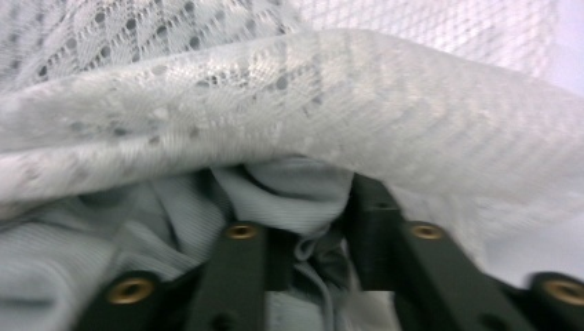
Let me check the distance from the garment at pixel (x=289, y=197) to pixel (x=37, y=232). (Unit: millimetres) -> 64
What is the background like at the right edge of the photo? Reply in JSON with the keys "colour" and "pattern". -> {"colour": "white", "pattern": "plain"}
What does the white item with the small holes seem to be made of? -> Knitted or mesh fabric
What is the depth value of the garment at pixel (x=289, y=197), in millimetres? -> 82
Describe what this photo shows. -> A close-up view shows a black two-fingered gripper reaching in from the bottom, with brass-coloured round fittings on it. Between its fingers is a bunched fold of grey fabric, and a white, textured fabric with small holes lies across the upper part of the view. Parts of the picture are blurry.
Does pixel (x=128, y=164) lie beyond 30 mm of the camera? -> yes
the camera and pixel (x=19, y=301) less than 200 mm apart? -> yes
